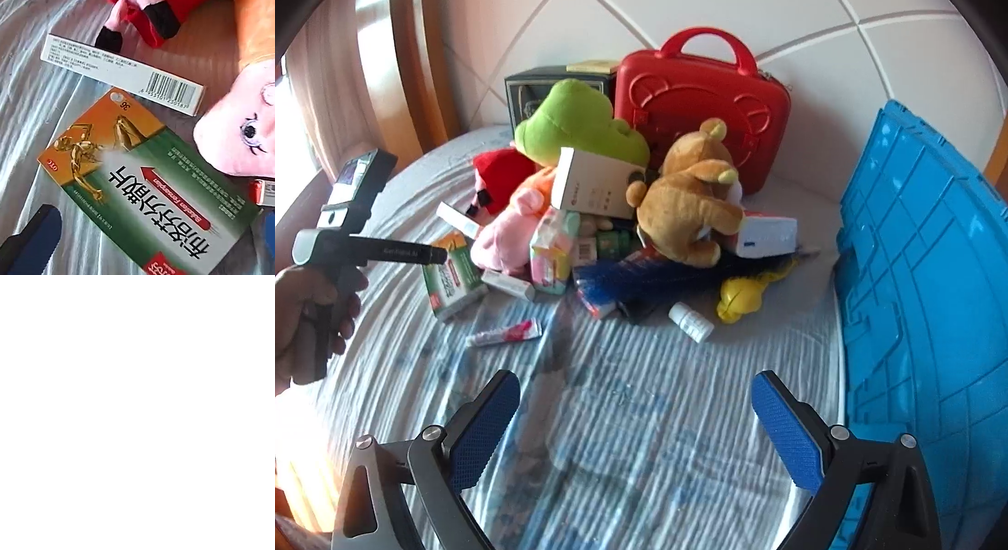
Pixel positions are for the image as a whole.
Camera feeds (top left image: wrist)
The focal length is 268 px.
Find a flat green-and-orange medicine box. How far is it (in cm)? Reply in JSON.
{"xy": [148, 192], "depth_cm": 17.3}
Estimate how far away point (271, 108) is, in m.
0.147
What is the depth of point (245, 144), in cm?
16.2
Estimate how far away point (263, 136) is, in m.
0.152
